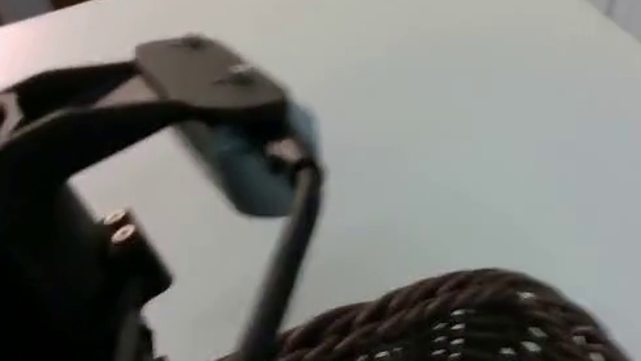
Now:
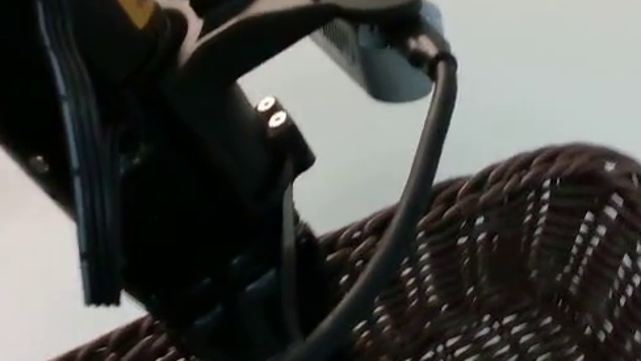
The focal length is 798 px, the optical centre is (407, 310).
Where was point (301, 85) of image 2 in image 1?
hidden
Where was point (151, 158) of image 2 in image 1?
out of view
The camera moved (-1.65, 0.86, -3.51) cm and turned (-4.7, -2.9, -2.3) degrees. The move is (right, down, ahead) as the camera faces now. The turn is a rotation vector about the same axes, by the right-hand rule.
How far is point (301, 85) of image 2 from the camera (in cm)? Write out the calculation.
Same point in image 1: hidden, so can't triangulate
Depth by eye ~ 54.7 cm
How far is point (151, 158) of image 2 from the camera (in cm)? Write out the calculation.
Same point in image 1: out of view, so can't triangulate
Depth by eye ~ 21.4 cm
